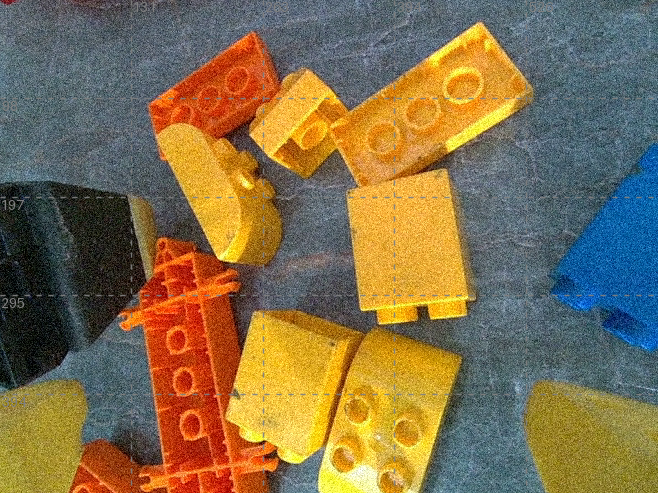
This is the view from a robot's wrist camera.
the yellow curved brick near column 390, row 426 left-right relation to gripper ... Right
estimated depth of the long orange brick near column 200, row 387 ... 166 mm
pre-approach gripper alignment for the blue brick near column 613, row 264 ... Right by 76 mm, up by 20 mm
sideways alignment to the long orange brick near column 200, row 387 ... Left by 40 mm
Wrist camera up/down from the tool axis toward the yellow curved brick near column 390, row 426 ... Down
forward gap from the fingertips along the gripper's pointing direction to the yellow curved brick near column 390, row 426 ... 27 mm
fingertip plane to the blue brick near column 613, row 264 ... 24 mm
